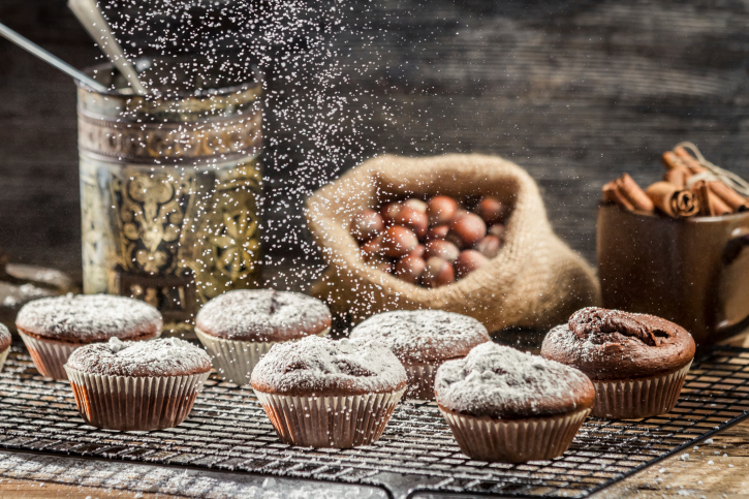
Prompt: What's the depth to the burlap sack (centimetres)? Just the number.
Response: 77.4

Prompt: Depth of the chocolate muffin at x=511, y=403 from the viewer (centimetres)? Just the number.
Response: 61.1

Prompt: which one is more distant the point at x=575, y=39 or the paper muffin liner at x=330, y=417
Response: point at x=575, y=39

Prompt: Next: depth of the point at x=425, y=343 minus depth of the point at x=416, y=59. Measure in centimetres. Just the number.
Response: -19.2

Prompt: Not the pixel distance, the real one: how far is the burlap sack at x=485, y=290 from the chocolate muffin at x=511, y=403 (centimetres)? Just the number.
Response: 16.9

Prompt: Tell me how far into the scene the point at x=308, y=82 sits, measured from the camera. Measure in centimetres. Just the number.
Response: 88.4

